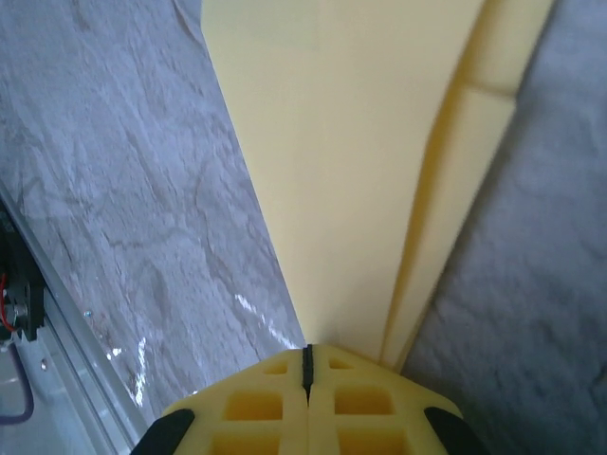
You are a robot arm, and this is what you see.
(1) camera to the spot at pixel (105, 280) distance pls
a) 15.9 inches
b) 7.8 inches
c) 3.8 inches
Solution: b)
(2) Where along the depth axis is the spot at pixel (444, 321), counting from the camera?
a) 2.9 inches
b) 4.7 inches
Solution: a)
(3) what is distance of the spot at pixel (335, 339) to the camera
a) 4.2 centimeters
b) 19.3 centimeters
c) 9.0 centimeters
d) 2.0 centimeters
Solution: c)
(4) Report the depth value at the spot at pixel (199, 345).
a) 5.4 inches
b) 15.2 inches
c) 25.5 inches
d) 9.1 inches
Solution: a)
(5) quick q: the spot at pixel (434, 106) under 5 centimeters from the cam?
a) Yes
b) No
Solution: b)
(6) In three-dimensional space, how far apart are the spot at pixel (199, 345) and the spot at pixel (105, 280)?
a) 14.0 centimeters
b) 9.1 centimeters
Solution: b)
